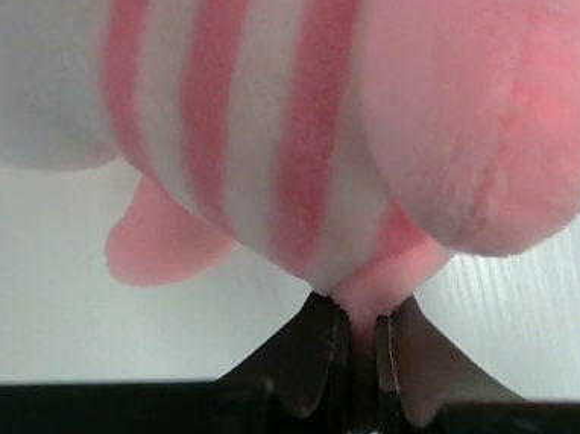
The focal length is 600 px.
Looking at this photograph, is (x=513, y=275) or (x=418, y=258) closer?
(x=418, y=258)

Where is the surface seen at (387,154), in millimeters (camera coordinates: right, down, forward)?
(14, -9, 81)

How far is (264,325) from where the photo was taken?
220 millimetres

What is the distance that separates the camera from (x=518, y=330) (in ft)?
0.671

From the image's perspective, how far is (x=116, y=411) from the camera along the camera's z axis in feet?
0.114

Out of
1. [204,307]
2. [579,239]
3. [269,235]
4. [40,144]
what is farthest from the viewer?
[204,307]

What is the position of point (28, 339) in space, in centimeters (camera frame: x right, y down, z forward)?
(-9.9, 4.6, 23.8)

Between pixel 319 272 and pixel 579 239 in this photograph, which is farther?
pixel 579 239

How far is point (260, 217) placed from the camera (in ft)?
0.335

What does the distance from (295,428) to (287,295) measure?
0.565 ft

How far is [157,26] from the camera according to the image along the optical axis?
0.338ft

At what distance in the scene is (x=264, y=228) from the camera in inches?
4.05

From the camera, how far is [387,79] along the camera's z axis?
80 millimetres

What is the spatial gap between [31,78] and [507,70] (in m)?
0.094

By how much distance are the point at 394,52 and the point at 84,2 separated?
6.2cm

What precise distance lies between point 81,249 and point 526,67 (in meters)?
0.184

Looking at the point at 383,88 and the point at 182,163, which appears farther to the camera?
the point at 182,163

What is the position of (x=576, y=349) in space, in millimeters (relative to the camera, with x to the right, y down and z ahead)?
(103, 48, 203)

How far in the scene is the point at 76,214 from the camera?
21.9cm

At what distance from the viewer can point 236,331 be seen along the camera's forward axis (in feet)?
0.731

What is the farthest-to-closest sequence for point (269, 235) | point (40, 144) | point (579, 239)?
point (579, 239)
point (40, 144)
point (269, 235)

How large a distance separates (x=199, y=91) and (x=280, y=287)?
12.4 cm

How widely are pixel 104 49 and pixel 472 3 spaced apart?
0.069m
